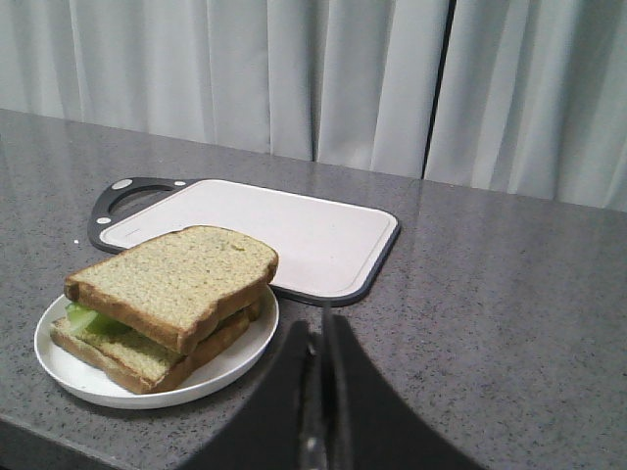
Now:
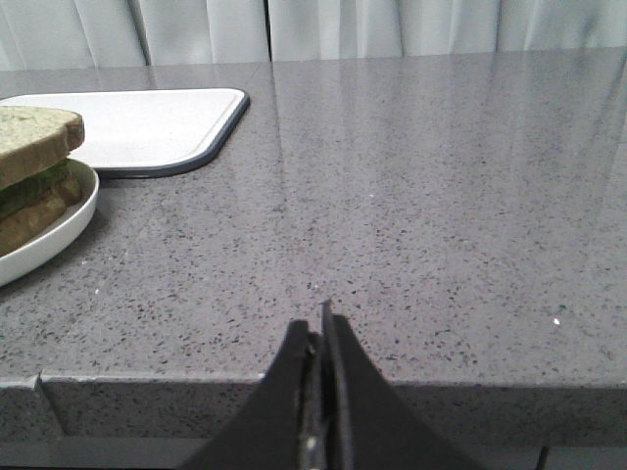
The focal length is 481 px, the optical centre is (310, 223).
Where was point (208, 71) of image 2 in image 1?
[364, 180]
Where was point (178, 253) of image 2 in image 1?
hidden
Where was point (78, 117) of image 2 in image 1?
[276, 256]
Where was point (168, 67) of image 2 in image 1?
[331, 167]
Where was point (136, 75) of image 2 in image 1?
[303, 172]
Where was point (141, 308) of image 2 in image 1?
hidden
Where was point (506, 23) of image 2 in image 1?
out of view
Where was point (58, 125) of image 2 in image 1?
[262, 266]
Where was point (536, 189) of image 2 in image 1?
out of view
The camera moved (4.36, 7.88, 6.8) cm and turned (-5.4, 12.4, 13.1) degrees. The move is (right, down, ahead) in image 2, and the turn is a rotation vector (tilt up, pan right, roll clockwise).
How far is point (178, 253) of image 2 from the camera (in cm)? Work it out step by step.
Match in image 1: hidden, so can't triangulate
Depth by eye ≈ 28.4 cm
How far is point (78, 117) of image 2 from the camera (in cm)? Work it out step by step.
Match in image 1: (276, 256)
Lens distortion: small
Corrected for the turn = (276, 256) rotated by (5.4, -12.4, -13.1) degrees = (173, 231)
Disparity in y = 231 - 117 = 114 px
Pixels from centre = 231 - 223 = 8 px
Depth = (focal length × move down - pixels from centre × move ahead) / disparity = (481 × 7.88 - 8 × 6.8) / 114 = (3790.28 - 54.4) / 114 = 3735.88 / 114 = 32.8 cm
